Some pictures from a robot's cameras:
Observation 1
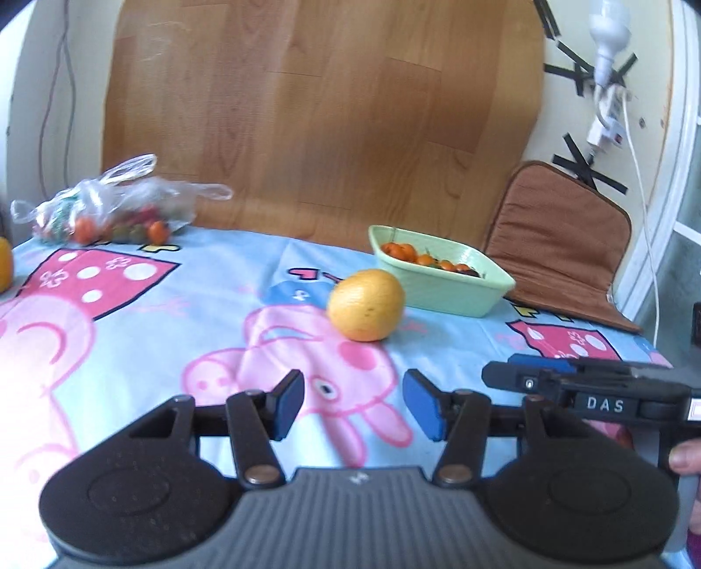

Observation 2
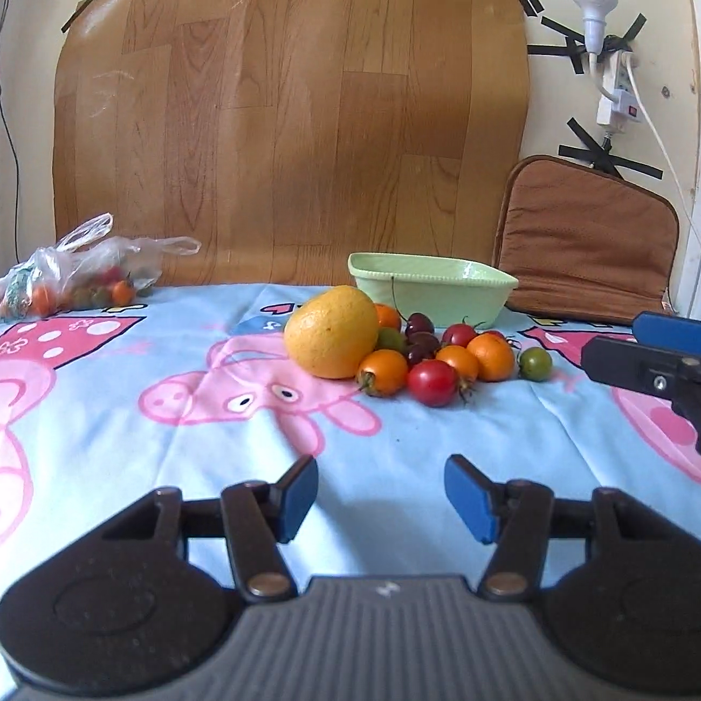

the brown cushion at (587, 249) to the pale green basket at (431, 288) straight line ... 14.9 inches
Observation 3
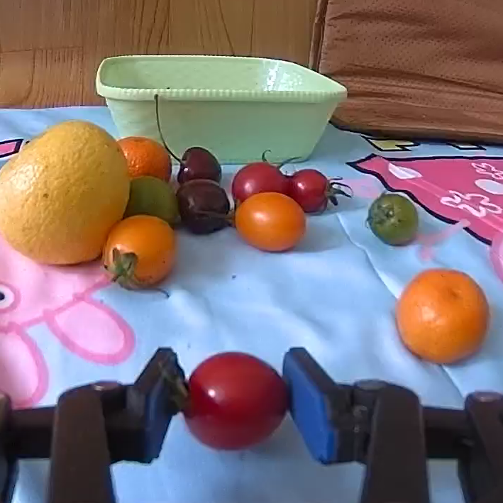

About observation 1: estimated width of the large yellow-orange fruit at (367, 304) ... 2.4 inches
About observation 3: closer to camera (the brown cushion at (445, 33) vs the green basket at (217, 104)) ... the green basket
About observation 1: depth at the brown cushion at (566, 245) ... 21.6 inches
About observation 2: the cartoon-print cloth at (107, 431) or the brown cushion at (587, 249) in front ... the cartoon-print cloth
